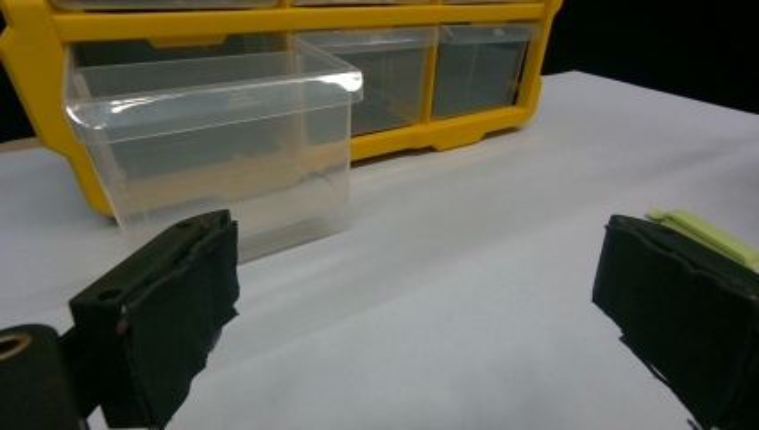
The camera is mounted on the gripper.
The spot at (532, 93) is 3.9 cm above the work surface.
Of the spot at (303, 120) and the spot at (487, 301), the spot at (487, 301) is lower.
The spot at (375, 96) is 5.4 cm above the work surface.
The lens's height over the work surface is 14.4 cm.
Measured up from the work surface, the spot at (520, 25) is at 10.2 cm.
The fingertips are 7.7 cm off the work surface.
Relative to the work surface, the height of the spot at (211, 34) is 10.6 cm.
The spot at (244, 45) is 9.8 cm above the work surface.
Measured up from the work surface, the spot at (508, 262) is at 0.0 cm.
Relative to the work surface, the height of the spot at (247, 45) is 9.8 cm.
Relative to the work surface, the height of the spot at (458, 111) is 3.0 cm.
